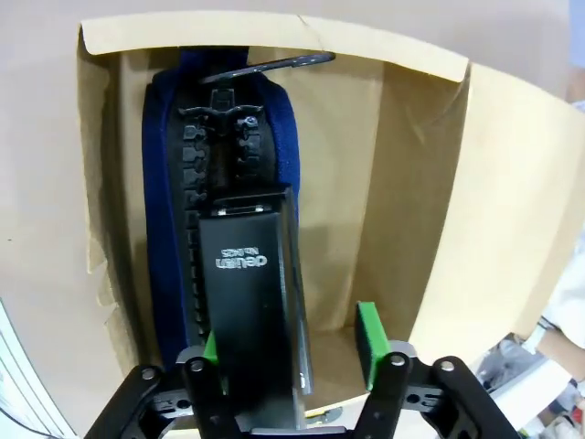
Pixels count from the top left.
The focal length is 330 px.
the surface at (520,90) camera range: 15.4 cm
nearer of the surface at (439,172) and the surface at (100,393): the surface at (439,172)
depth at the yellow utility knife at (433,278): no yellow utility knife visible
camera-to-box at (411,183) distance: 20.5 cm
